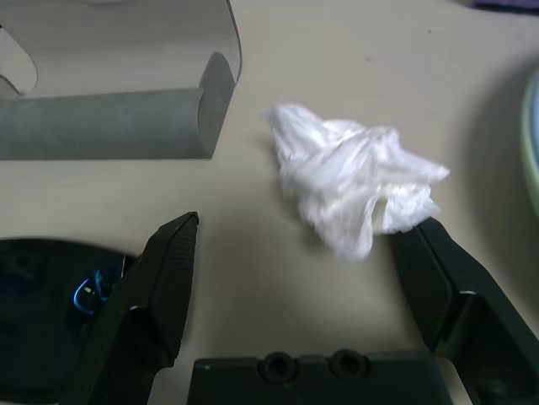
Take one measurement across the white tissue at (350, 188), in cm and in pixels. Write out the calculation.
Real span ≈ 6.0 cm
Edge pixels: (281, 172), (439, 210)
Apparent span = √((439 - 281)² + (210 - 172)²) = 163 px
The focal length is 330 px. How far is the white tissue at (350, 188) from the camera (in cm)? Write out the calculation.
Distance from the camera = focal length · real span / apparent span = 330 · 6.0 / 163 = 12.1 cm
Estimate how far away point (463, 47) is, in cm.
18.1
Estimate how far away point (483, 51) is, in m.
0.178
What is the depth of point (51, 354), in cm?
11.5
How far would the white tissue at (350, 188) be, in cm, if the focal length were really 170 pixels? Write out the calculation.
Distance from the camera = focal length · real span / apparent span = 170 · 6.0 / 163 = 6.3 cm
